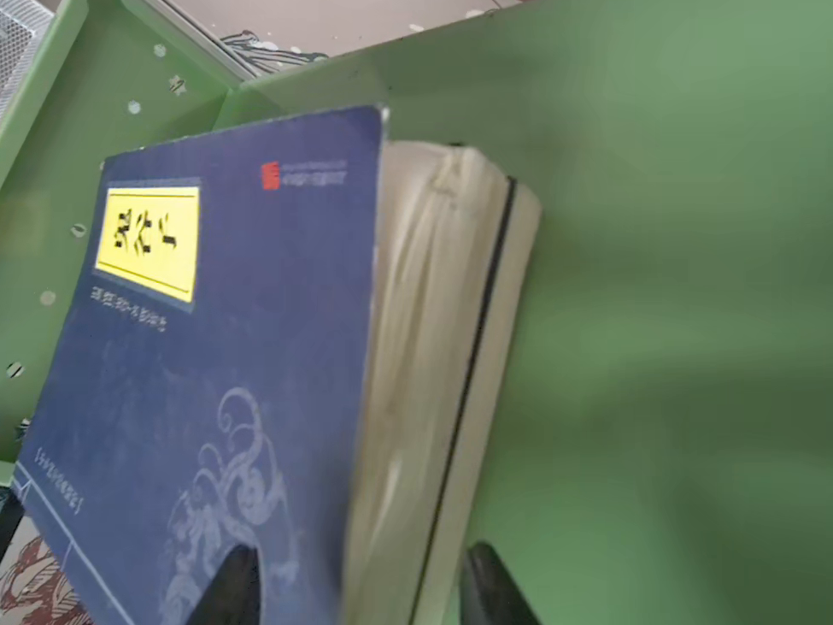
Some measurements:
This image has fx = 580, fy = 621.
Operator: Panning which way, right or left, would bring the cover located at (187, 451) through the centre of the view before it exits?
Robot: left
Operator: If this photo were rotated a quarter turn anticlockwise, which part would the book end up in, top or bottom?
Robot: bottom
